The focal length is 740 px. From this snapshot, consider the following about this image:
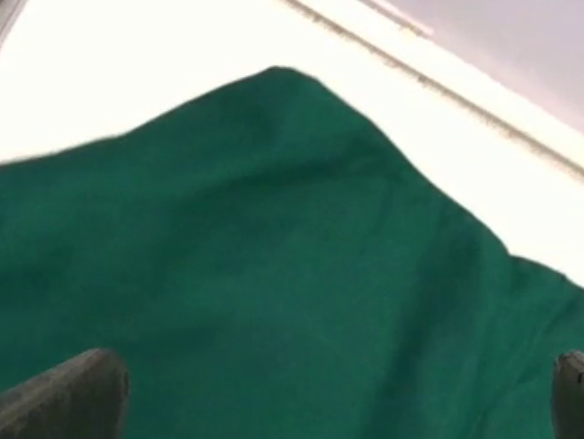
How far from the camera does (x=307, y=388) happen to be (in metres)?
0.381

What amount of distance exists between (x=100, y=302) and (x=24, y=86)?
113 mm

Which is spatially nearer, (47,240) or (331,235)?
(47,240)

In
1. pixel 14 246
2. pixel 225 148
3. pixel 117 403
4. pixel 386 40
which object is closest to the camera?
pixel 117 403

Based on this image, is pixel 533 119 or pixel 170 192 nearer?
pixel 170 192

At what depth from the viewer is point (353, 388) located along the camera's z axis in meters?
0.386

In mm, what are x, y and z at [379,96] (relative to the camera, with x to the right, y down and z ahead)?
(51, -69, 428)

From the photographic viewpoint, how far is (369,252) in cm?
39.8

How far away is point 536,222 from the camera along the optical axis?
17.48 inches

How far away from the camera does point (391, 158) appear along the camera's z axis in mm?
399

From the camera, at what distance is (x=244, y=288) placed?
384 millimetres

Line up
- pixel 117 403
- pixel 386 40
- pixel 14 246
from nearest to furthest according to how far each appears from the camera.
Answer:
1. pixel 117 403
2. pixel 14 246
3. pixel 386 40

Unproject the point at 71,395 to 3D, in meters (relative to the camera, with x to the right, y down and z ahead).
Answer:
(-0.036, 0.029, 0.124)

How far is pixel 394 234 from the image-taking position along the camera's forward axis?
1.315 feet

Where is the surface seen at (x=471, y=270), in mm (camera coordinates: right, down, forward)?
(100, 28, 404)

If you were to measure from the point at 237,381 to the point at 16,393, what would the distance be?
0.265 m

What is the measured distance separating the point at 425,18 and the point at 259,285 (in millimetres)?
184

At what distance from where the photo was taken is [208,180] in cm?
38.7

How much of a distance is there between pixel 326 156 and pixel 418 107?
0.249ft

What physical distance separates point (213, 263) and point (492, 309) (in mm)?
154

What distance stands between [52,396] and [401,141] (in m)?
0.333

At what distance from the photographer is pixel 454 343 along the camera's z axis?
39.6cm
